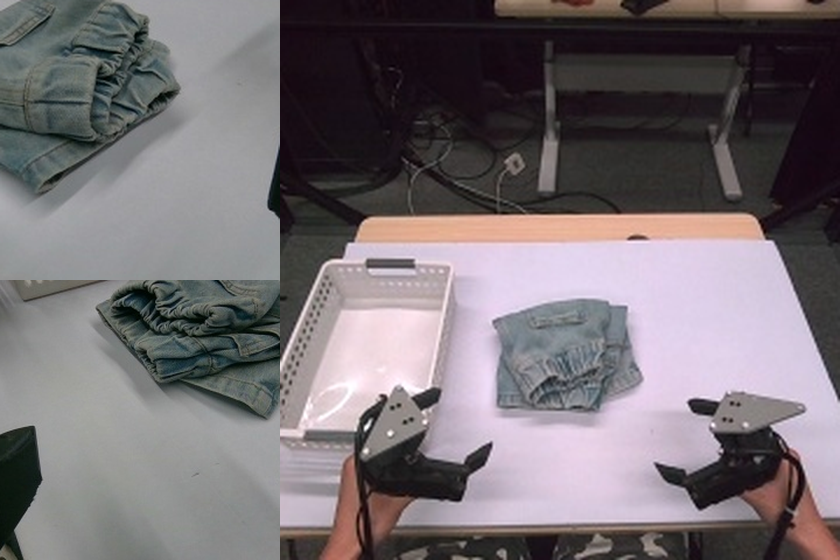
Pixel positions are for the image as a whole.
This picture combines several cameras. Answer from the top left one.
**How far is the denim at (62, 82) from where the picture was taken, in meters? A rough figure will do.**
~0.21 meters

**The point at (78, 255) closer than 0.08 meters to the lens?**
no

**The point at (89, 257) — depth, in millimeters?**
~197 millimeters

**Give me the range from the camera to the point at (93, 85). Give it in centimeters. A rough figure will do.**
~21 centimeters

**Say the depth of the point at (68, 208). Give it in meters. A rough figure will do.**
~0.22 meters

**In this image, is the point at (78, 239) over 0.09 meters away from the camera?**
yes

